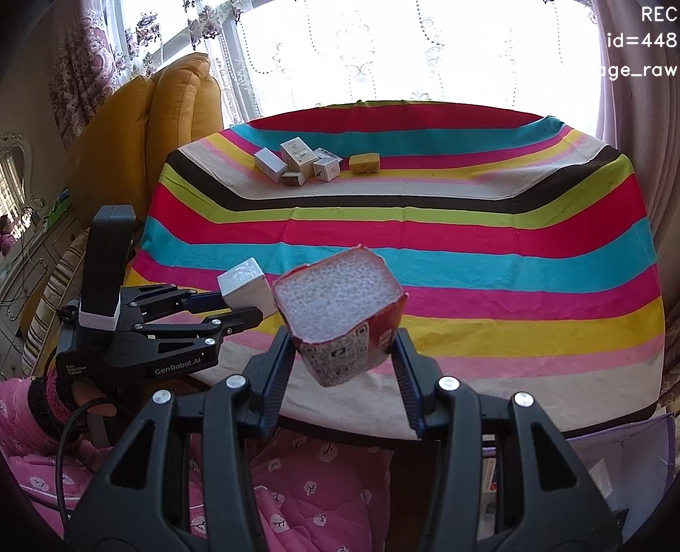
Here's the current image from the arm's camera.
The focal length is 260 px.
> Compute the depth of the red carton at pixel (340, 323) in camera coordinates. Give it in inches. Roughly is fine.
3
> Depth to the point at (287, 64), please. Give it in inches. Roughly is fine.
23
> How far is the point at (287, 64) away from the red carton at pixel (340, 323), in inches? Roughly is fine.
31
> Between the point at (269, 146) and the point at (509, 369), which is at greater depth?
point at (269, 146)
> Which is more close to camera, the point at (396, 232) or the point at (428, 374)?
point at (428, 374)
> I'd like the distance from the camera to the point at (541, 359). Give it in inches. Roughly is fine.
8
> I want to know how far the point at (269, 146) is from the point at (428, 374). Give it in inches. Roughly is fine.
27
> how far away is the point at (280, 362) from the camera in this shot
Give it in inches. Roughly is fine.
4
